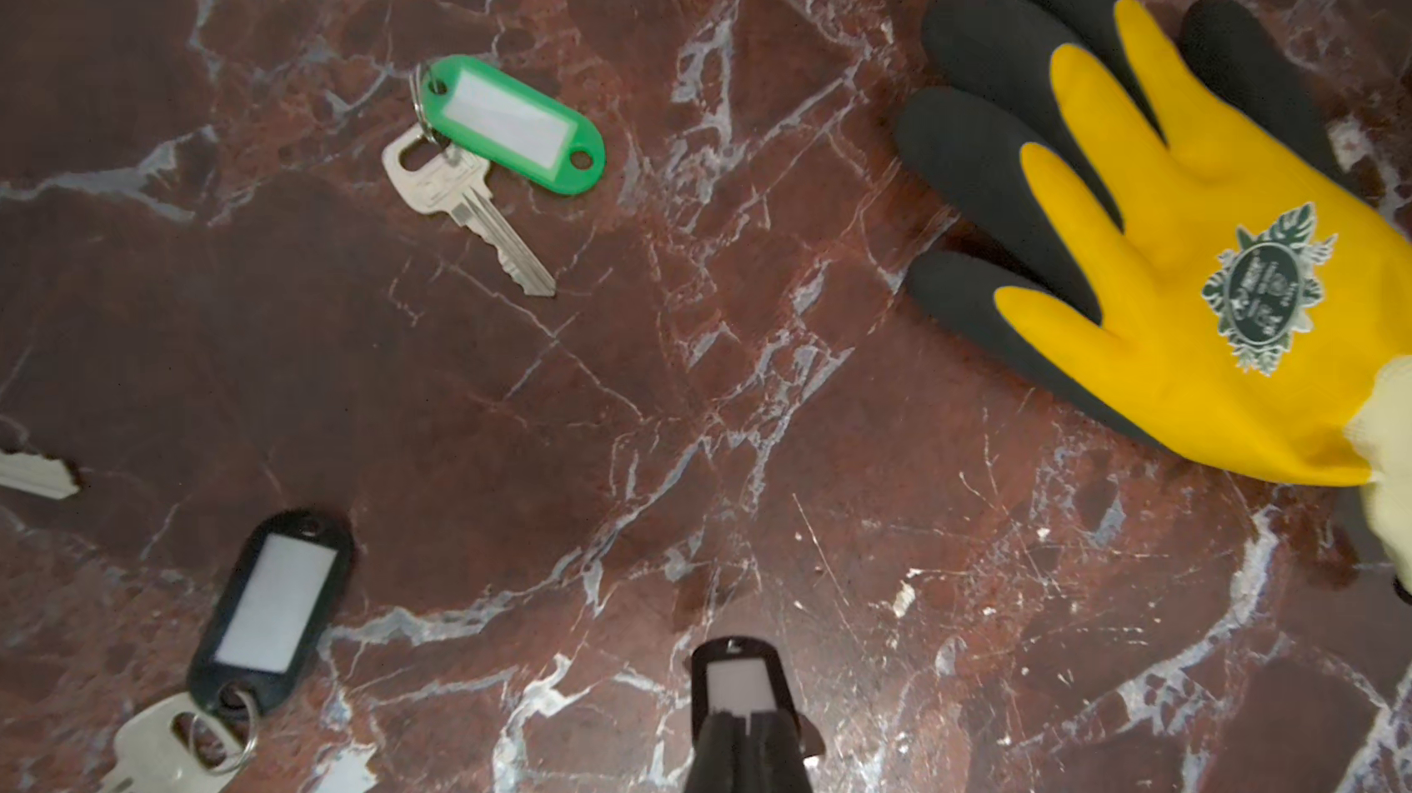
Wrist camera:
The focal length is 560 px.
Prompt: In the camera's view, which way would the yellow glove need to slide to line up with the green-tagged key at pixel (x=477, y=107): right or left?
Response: left

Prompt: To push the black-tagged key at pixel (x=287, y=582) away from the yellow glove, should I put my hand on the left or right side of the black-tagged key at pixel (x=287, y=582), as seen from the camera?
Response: right

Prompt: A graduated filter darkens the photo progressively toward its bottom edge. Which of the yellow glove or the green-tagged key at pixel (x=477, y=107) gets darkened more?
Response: the yellow glove

